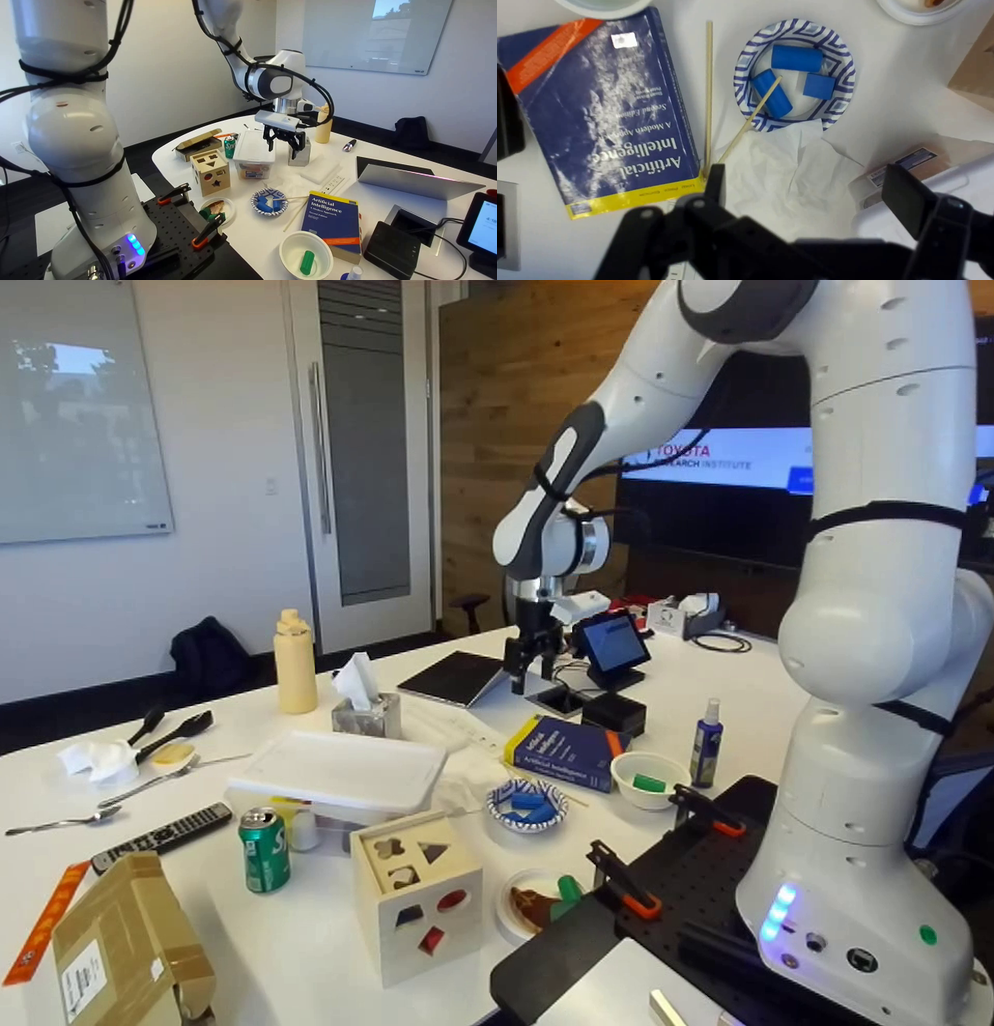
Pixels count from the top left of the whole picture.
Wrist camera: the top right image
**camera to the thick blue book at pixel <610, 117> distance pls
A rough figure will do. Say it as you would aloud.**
Three hundred sixty-two millimetres.

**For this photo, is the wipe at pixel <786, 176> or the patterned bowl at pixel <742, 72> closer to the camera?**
The patterned bowl.

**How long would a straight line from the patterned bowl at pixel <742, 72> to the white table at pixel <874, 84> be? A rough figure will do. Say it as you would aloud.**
One hundred eighty-eight millimetres.

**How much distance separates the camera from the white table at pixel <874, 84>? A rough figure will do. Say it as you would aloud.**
Four hundred five millimetres.

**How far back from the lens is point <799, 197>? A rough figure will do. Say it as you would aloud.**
Four hundred fifty-nine millimetres.

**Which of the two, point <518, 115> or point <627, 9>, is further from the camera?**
Point <518, 115>.

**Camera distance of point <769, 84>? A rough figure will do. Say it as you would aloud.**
Three hundred seventy-three millimetres.

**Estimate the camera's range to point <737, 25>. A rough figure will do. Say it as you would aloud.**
Three hundred seventy-eight millimetres.

